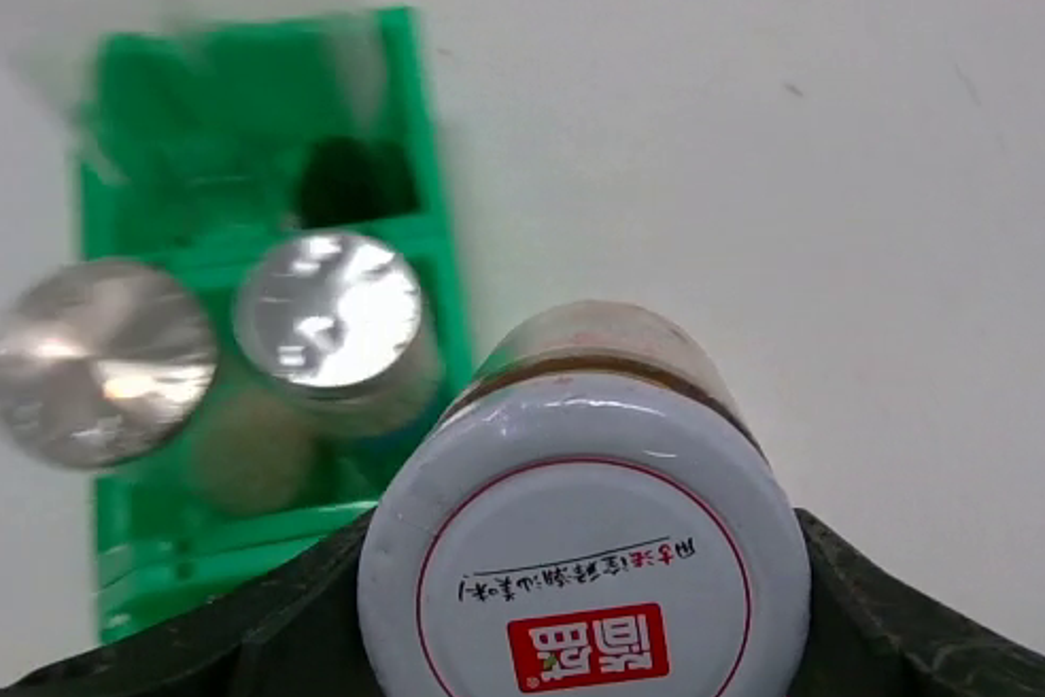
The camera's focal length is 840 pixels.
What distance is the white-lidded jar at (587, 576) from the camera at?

10.7 cm

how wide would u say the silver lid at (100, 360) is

6.8 cm

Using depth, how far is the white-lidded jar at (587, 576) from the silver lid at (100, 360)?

21.9 cm

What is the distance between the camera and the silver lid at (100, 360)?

25.5 cm

